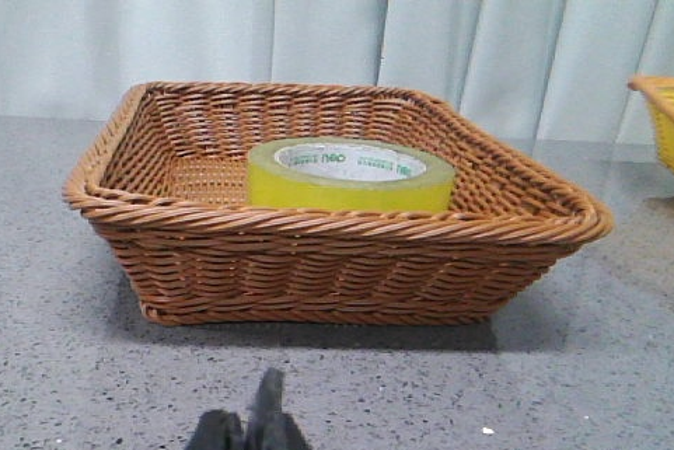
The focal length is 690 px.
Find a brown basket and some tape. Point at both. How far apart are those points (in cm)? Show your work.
Brown basket: at (157, 185), depth ≈ 45.8 cm
Tape: at (397, 185), depth ≈ 32.9 cm
Gap in the image plane ≈ 13.5 cm
Depth gap = 45.8 − 32.9 = 12.9 cm
Distance = √(gap in the image plane² + depth gap²) = √(13.5² + 12.9²) = 18.7 cm
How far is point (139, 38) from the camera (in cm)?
71.5
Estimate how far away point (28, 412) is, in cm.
25.8
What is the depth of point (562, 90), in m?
0.757
